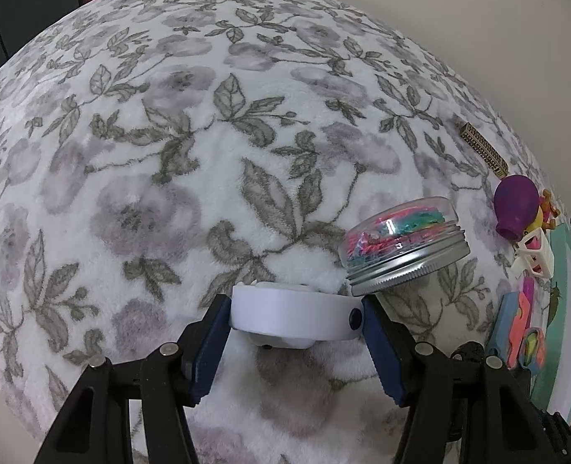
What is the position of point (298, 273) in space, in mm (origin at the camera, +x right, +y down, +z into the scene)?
(7, 24, 146)

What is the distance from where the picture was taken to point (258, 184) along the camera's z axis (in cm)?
16.0

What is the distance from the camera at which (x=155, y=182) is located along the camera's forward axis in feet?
0.480

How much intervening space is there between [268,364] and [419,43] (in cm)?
52.3

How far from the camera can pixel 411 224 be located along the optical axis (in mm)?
107

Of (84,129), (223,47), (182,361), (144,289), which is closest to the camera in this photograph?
(182,361)

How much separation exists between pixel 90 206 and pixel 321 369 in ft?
0.578

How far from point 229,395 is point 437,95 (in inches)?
14.81

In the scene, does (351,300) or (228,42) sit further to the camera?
(228,42)

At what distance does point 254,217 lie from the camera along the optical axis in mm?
152

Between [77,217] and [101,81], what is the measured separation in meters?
0.148

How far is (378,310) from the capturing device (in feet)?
0.308

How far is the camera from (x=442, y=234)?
10.1 centimetres

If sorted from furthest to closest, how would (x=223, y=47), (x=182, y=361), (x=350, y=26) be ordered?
(x=350, y=26) > (x=223, y=47) > (x=182, y=361)

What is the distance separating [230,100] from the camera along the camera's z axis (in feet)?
0.593

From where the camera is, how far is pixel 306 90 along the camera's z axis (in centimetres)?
20.1

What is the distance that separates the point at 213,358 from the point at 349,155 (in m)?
0.163

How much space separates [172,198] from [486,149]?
0.325 m

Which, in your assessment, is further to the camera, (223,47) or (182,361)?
(223,47)

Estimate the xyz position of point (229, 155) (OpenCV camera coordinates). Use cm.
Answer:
(-3.8, -5.1, 16.3)

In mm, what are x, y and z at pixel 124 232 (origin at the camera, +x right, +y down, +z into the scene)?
(-97, 0, 132)

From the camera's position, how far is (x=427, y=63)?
29.2cm
